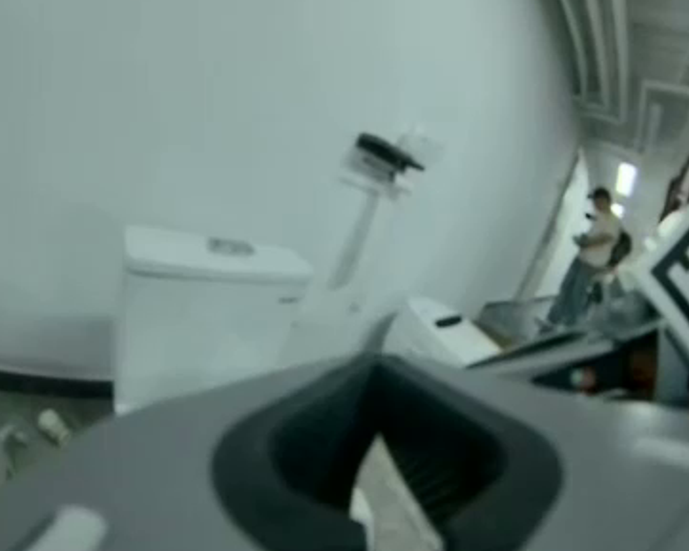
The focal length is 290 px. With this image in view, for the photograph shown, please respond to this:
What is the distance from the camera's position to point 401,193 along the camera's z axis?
113.7 centimetres

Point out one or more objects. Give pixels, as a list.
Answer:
- person (598,237)

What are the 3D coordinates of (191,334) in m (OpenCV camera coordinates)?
(-0.279, 0.115, 0.513)

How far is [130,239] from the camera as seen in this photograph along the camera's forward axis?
1.381 ft

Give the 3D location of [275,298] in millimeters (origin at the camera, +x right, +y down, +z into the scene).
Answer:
(-139, 48, 592)

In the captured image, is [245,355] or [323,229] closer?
[245,355]

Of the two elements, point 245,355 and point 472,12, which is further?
point 472,12

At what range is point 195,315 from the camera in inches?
19.60

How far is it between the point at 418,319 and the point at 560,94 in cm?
220.5

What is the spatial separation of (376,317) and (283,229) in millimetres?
745

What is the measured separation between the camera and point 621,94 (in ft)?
4.61

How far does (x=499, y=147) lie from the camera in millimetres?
1420

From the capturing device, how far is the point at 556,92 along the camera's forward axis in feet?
5.21

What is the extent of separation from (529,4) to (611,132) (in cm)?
235.6

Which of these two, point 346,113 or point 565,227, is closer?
point 346,113

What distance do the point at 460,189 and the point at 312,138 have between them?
36.15 inches

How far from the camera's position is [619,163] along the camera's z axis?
2.53 meters

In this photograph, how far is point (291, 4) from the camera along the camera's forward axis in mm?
551
